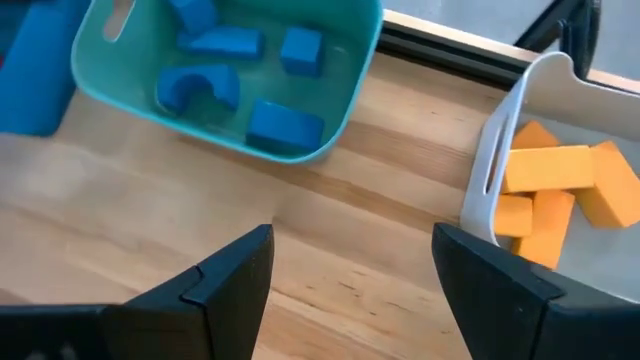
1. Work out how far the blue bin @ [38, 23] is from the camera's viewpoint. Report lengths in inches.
The blue bin @ [38, 23] sits about 10.3 in away.
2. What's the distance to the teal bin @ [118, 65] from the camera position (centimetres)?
Approximately 26.4 cm.
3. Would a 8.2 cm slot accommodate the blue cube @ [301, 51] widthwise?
yes
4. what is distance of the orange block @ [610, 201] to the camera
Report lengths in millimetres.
It's about 236 mm away.
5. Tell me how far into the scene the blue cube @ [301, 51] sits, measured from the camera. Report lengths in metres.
I'd estimate 0.270 m.
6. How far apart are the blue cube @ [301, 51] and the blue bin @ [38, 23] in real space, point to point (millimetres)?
Roughly 215 mm.
